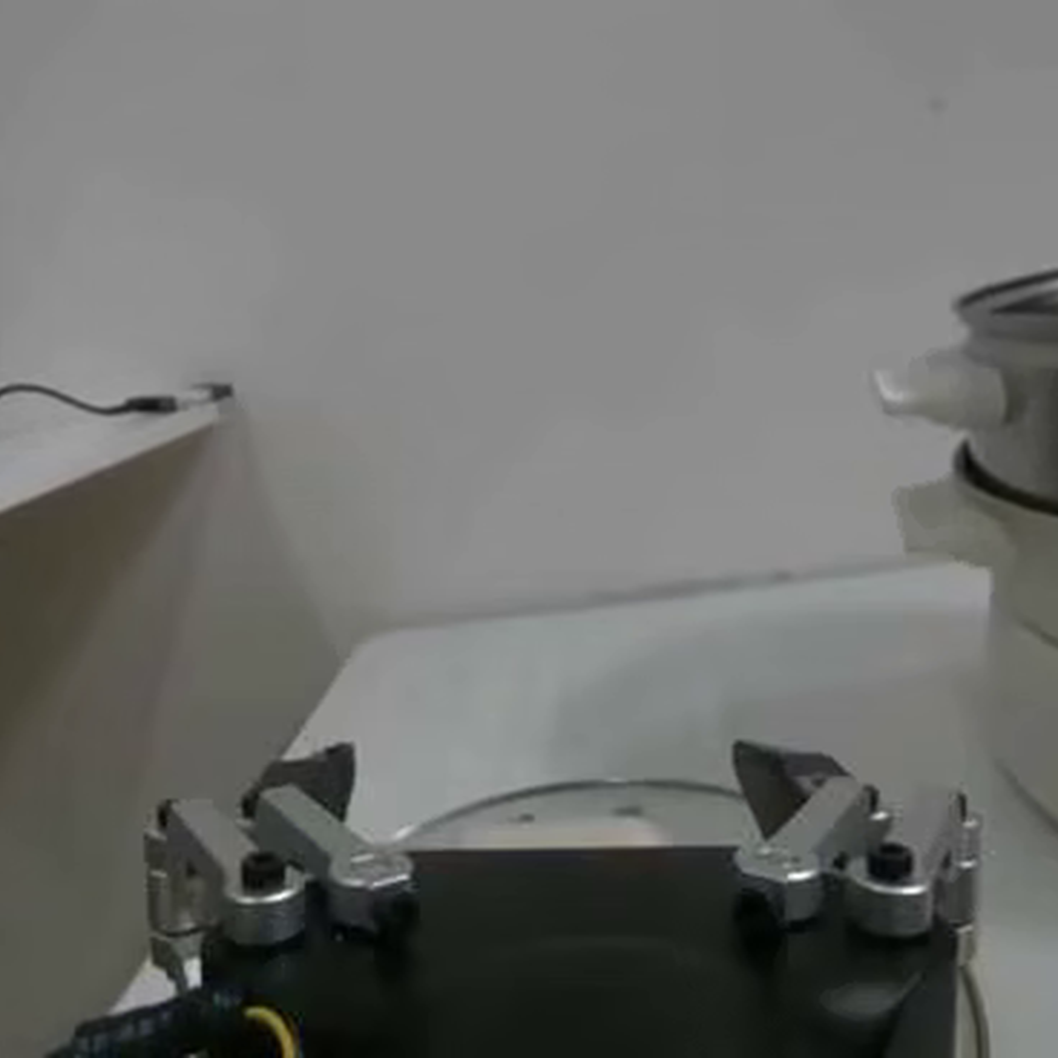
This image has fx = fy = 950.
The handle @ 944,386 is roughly 0.048 metres across.
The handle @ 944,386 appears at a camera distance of 0.376 metres.
